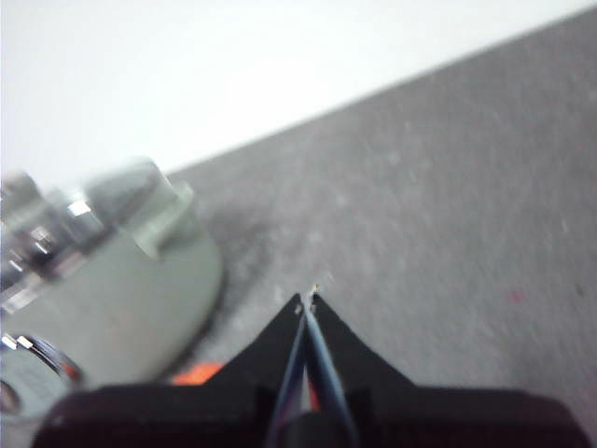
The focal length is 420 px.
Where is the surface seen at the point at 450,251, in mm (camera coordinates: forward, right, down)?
(345, 118, 24)

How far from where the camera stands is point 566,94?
46.2cm

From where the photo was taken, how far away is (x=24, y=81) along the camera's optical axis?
0.86 meters

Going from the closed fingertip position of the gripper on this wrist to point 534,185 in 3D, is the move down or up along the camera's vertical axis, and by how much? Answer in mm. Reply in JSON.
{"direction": "up", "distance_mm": 58}

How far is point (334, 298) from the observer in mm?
363

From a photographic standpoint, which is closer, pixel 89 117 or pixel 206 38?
pixel 206 38

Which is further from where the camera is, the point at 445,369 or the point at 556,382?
the point at 445,369

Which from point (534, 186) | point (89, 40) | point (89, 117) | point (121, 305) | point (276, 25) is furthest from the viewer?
point (89, 117)

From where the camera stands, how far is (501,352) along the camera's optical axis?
25.7 centimetres

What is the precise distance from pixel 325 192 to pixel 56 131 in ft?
2.33

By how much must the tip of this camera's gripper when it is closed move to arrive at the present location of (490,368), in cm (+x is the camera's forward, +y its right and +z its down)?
(11.8, 11.0, 6.1)

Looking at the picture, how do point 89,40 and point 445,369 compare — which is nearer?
point 445,369

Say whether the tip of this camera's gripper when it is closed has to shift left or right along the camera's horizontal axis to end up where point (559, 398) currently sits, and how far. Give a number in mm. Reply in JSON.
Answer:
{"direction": "right", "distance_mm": 133}

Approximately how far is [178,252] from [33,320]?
115 mm

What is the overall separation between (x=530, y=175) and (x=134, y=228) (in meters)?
0.34

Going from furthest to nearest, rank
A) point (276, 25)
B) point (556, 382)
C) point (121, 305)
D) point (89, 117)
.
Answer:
1. point (89, 117)
2. point (276, 25)
3. point (121, 305)
4. point (556, 382)

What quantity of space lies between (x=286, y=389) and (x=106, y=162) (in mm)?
999

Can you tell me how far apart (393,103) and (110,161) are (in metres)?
0.65

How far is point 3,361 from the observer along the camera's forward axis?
0.30 meters

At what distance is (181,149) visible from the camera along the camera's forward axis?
912mm

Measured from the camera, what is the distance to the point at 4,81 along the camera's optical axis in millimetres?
860

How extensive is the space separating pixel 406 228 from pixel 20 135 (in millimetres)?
933

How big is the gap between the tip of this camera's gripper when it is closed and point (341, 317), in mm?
215

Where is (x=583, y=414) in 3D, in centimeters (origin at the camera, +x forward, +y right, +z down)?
(21.1, 13.9, 9.7)

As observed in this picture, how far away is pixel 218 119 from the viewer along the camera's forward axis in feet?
2.79

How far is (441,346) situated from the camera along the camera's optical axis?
278 mm

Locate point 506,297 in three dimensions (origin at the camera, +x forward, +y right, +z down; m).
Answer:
(0.286, 0.136, 0.051)
